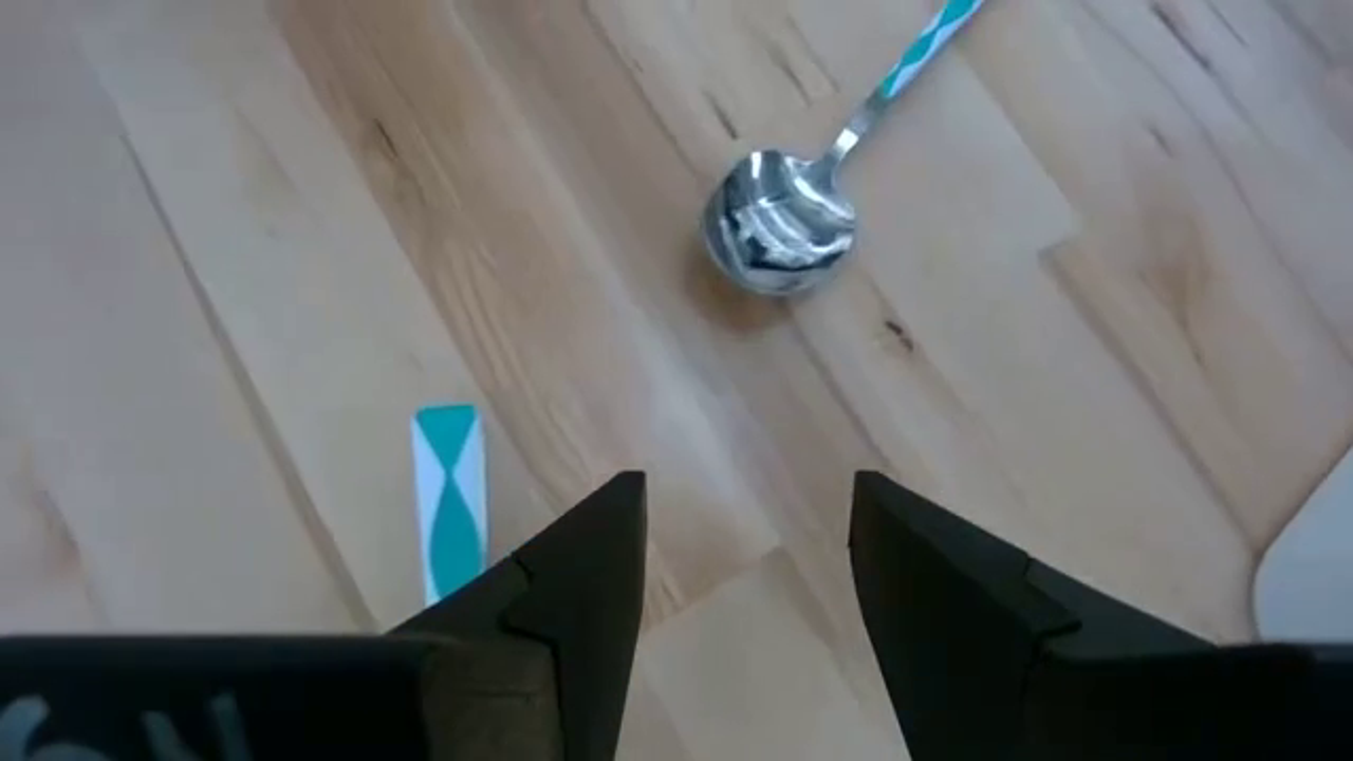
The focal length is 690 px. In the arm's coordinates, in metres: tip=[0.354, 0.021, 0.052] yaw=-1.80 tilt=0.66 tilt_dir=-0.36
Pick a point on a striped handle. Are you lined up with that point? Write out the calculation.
Striped handle: at (933, 45)
Going straight down, the gripper lands at: (708, 528)
Error right in the image ≈ 0.069 m
Error up in the image ≈ 0.145 m
Image right, in the arm's axes = (cos(yaw), sin(yaw)) = (cos(-1.80), sin(-1.80)) = (-0.227, -0.974)
Image up, in the arm's axes = (-sin(yaw), cos(yaw)) = (0.974, -0.227)
Move = error right · image right + error up · image up = 0.069 · (-0.227, -0.974) + 0.145 · (0.974, -0.227) = (0.126, -0.100) m
New position = tip + move = (0.354, 0.021) + (0.126, -0.100) = (0.480, -0.079) m
Distance to move = √(0.126² + (-0.100)²) = 0.161 m
Lined up (within 0.02 m)? 0.161 ≥ 0.02, so no
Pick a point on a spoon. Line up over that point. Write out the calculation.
Spoon: at (776, 223)
Going straight down, the gripper lands at: (708, 528)
Error right in the image ≈ 0.015 m
Error up in the image ≈ 0.072 m
Image right, in the arm's axes = (cos(yaw), sin(yaw)) = (cos(-1.80), sin(-1.80)) = (-0.227, -0.974)
Image up, in the arm's axes = (-sin(yaw), cos(yaw)) = (0.974, -0.227)
Move = error right · image right + error up · image up = 0.015 · (-0.227, -0.974) + 0.072 · (0.974, -0.227) = (0.067, -0.031) m
New position = tip + move = (0.354, 0.021) + (0.067, -0.031) = (0.421, -0.010) m
Distance to move = √(0.067² + (-0.031)²) = 0.074 m
Already lined up (within 0.02 m)? 0.074 ≥ 0.02, so no
